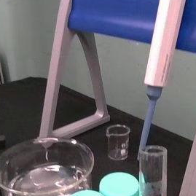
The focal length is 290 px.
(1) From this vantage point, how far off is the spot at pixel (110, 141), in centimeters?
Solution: 47.7 cm.
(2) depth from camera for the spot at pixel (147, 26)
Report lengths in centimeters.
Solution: 37.1 cm.
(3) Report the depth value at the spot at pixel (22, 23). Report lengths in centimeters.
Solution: 146.0 cm.
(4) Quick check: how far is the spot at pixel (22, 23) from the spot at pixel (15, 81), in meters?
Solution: 0.687 m.
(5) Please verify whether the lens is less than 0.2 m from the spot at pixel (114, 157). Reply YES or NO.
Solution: NO.
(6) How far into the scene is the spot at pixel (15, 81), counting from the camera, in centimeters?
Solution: 86.4 cm.
